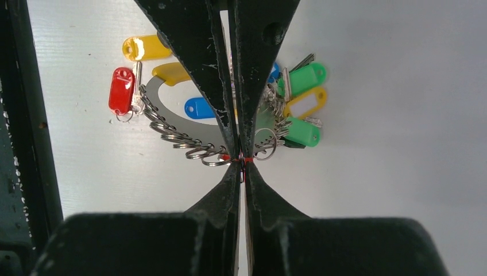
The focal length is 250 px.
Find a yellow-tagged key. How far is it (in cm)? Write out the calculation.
Pixel: (142, 48)
Opposite edges: (122, 50), (163, 46)
Apparent span = sqrt((163 - 122)**2 + (50 - 46)**2) = 41 px
Physical span ~ 4.1 cm
Distance from the camera = focal length * physical span / apparent span = 250 * 4.1 / 41 = 25.0 cm
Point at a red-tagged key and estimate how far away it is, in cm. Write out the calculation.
Pixel: (124, 77)
Opposite edges: (118, 114), (125, 67)
Apparent span = sqrt((125 - 118)**2 + (114 - 67)**2) = 48 px
Physical span ~ 4.8 cm
Distance from the camera = focal length * physical span / apparent span = 250 * 4.8 / 48 = 25.0 cm
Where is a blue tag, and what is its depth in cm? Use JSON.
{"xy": [198, 110], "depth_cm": 25.0}
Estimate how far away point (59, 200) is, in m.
0.30
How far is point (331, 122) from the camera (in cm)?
25.5
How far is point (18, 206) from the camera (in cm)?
28.8
